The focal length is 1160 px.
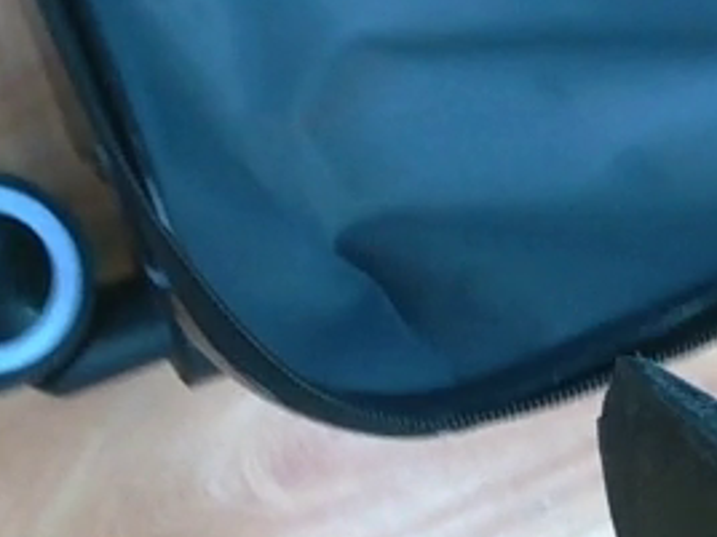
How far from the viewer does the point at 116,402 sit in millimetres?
331

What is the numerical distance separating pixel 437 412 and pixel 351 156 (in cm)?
11.2

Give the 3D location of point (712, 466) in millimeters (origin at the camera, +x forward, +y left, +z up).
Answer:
(115, -34, -19)

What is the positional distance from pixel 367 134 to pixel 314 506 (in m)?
0.113

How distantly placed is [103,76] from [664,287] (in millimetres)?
137

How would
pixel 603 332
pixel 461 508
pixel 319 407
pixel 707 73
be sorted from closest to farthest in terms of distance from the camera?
pixel 319 407
pixel 603 332
pixel 707 73
pixel 461 508

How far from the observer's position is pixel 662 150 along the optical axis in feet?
1.058

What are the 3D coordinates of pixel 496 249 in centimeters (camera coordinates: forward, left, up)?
(30.6, -3.5, 0.5)

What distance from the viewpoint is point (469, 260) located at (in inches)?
11.96

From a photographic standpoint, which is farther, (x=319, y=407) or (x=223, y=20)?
(x=223, y=20)

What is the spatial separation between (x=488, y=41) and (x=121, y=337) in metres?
0.140

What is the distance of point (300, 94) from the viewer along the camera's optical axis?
32.7cm

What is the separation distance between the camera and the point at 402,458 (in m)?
0.361

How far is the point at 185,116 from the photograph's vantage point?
299 millimetres

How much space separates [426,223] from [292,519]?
0.099 metres

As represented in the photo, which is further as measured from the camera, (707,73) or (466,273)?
(707,73)

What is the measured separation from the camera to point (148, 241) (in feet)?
0.712

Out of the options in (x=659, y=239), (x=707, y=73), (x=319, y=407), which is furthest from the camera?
(x=707, y=73)

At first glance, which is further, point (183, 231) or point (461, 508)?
point (461, 508)

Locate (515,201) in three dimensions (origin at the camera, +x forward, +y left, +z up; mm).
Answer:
(324, -43, 19)

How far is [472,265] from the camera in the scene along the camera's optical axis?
30.2cm

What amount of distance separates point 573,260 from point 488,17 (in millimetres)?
91

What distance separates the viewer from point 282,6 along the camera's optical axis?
323mm
